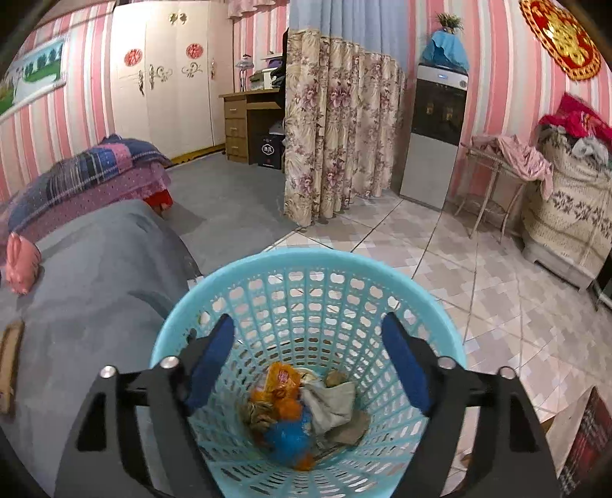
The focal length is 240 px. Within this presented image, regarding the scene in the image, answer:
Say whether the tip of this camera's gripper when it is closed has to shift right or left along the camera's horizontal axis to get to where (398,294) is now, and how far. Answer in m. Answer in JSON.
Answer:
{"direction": "right", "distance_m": 0.092}

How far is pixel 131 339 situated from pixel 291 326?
20.5cm

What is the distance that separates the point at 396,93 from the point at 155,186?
147.8 centimetres

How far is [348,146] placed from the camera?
109.7 cm

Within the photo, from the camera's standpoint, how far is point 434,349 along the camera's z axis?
177 mm

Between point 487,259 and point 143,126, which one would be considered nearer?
point 487,259

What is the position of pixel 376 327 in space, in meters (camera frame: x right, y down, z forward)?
(0.083, 0.091, 0.262)

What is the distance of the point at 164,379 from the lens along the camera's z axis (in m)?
0.058

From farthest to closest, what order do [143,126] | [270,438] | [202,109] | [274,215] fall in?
[202,109] > [143,126] > [274,215] > [270,438]

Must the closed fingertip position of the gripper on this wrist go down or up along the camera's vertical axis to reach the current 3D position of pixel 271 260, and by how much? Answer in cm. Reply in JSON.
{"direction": "up", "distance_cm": 2.7}

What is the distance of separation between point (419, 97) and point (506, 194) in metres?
0.963

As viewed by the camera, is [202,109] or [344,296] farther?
[202,109]

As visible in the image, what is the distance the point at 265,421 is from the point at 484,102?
209.7 cm

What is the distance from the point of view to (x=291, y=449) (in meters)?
0.213

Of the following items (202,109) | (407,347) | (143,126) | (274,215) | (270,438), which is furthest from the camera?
(202,109)

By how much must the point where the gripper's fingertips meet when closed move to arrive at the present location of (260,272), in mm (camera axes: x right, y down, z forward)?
(-51, -13, 122)

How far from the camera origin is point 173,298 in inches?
10.64

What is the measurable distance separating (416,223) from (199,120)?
2.595 m

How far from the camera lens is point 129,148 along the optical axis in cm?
90.1

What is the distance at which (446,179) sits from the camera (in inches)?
53.82

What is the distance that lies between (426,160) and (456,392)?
1677mm

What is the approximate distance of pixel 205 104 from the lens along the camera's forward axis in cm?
225.5

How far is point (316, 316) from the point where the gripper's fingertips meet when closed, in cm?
17.9

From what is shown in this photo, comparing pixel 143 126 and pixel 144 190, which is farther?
pixel 143 126

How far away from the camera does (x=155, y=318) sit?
0.656 feet

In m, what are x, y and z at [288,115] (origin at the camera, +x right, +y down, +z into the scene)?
(-0.079, -0.573, 0.877)

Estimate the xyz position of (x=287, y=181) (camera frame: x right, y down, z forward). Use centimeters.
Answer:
(-8.8, -32.4, 106.4)
